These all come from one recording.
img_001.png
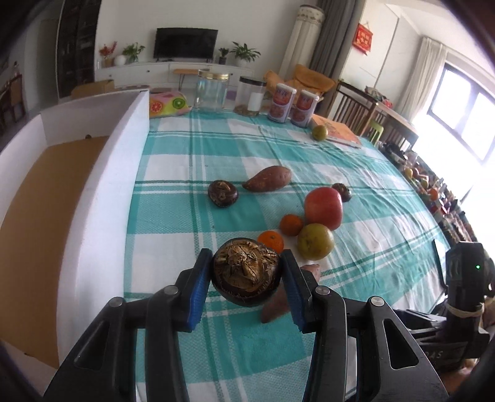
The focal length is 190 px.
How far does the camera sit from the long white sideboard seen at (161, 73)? From the viewpoint of this photo, the long white sideboard seen at (161, 73) is 77.9 inches away.
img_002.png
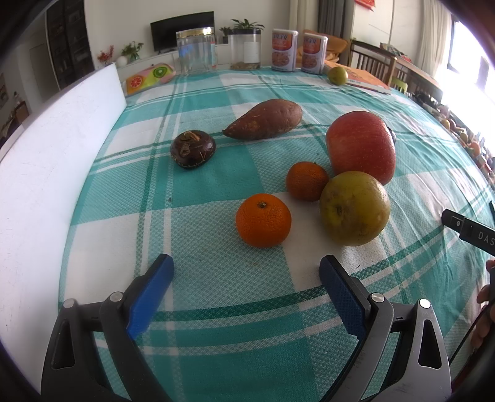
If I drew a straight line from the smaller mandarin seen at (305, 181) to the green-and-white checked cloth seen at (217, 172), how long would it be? distance from the smaller mandarin seen at (305, 181) to the green-and-white checked cloth seen at (217, 172) is roughly 3.0 inches
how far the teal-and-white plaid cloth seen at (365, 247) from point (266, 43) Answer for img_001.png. The distance separating the teal-and-white plaid cloth seen at (365, 247) and point (266, 43) is roughly 119.1 inches.
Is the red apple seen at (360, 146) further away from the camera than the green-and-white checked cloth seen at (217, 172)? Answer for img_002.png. No.
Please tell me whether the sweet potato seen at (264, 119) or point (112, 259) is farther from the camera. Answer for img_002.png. Of the sweet potato seen at (264, 119) and point (112, 259), the more remote from the camera is the sweet potato seen at (264, 119).
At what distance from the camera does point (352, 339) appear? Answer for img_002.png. The distance from the camera to point (352, 339) is 3.1 inches.
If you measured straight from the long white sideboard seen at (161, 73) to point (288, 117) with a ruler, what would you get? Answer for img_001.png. The estimated distance from point (288, 117) to the long white sideboard seen at (161, 73) is 94.7 inches.
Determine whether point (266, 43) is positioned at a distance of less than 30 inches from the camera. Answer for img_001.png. No.
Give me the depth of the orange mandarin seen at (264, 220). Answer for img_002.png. Looking through the camera, the orange mandarin seen at (264, 220) is about 4.3 inches away.
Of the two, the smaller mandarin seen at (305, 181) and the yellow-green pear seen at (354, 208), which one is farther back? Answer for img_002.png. Comparing how far the smaller mandarin seen at (305, 181) and the yellow-green pear seen at (354, 208) are from the camera, the farther is the smaller mandarin.
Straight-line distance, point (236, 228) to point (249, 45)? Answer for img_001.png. Measured point to point, point (236, 228) and point (249, 45) are 115.7 inches apart.
